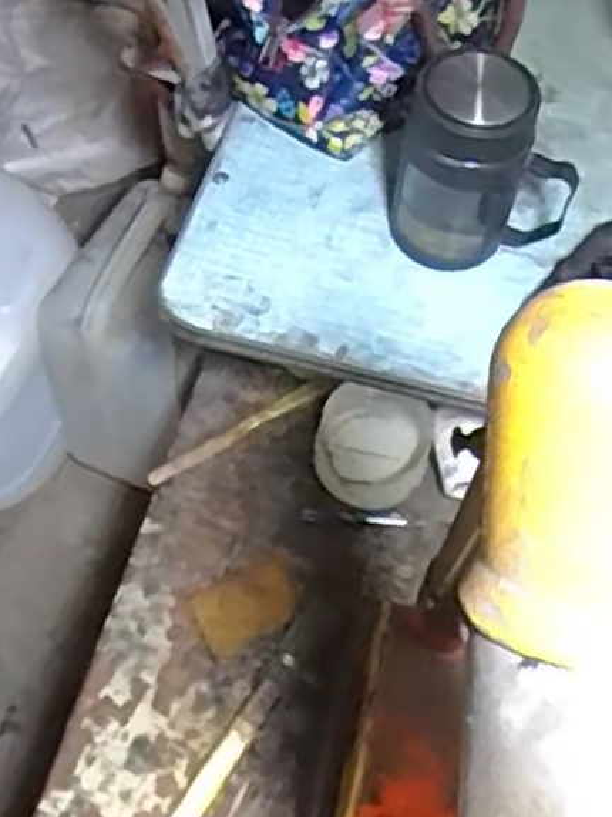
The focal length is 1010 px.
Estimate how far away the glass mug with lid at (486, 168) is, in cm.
65.5
